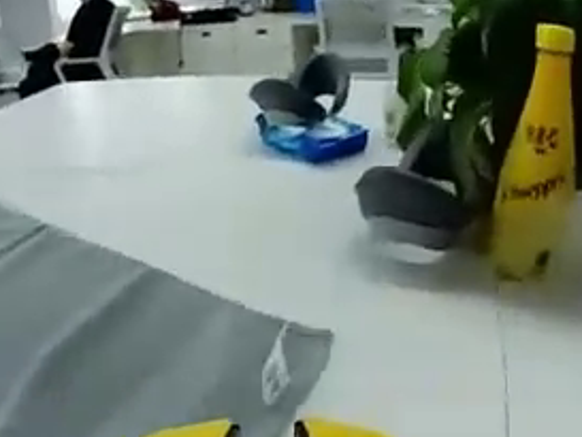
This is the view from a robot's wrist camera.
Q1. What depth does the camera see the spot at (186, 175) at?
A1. The depth is 56.9 centimeters.

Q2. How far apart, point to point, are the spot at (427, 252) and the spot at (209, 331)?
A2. About 20.7 centimeters.

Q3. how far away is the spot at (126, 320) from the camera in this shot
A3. Approximately 32.6 centimeters.

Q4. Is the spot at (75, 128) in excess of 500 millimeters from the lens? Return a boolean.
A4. true

